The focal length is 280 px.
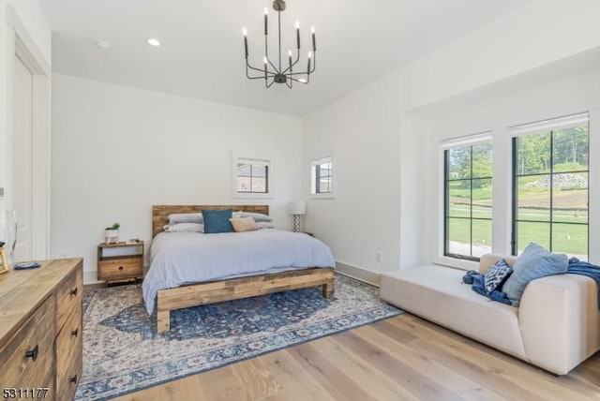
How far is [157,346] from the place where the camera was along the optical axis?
2.18 m

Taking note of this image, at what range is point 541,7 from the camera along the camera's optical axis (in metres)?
2.26

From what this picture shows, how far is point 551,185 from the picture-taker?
2719mm

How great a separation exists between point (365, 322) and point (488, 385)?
3.47 feet

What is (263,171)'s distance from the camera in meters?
5.21

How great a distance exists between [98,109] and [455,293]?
190 inches

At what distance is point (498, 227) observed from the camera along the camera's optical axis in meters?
3.04

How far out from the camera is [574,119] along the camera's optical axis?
2529 mm

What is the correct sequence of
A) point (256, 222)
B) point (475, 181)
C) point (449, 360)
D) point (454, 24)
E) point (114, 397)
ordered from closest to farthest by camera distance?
point (114, 397) → point (449, 360) → point (454, 24) → point (475, 181) → point (256, 222)

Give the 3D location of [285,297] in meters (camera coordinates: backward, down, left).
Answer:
(-3.33, 1.15, 0.17)

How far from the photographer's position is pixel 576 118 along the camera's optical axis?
2516 mm

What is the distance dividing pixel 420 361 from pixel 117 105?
4682mm

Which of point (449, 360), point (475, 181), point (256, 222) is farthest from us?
point (256, 222)

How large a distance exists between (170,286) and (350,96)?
3571mm

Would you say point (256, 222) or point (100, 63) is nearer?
point (100, 63)

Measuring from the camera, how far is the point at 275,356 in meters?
2.07

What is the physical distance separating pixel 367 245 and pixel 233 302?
6.43 ft

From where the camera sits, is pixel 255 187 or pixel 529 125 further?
pixel 255 187

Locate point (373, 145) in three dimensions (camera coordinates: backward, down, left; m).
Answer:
(-3.93, -0.77, -1.03)

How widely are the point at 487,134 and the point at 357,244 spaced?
2.12 meters

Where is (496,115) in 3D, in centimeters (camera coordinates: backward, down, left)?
(-302, -91, -211)

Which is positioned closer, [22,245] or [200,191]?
[22,245]

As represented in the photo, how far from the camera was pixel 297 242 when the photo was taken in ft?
10.4
